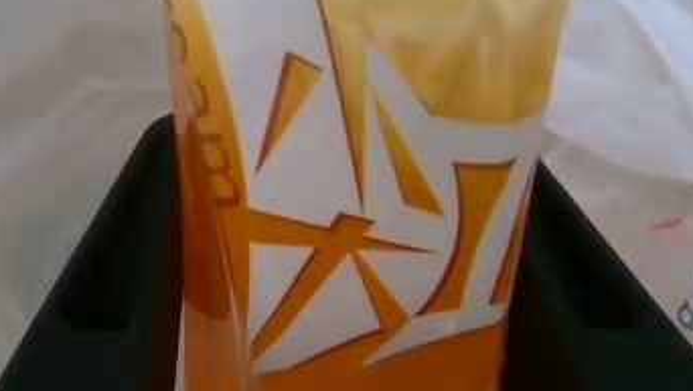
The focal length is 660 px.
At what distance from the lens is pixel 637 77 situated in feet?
0.643

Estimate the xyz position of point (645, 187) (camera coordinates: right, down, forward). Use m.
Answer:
(0.093, -0.003, 0.218)

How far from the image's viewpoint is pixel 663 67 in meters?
0.194

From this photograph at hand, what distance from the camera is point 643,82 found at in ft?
0.643

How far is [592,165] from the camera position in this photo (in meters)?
0.213

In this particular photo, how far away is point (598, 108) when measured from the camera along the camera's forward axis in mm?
199

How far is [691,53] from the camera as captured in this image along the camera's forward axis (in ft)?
0.629

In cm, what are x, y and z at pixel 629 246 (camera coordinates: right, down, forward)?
(9.3, 1.6, 23.0)

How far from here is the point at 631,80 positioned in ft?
0.644

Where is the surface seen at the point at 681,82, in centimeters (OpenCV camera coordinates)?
(9.4, -3.2, 19.5)

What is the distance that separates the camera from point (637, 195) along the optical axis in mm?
221

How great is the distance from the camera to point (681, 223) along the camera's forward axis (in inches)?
8.66
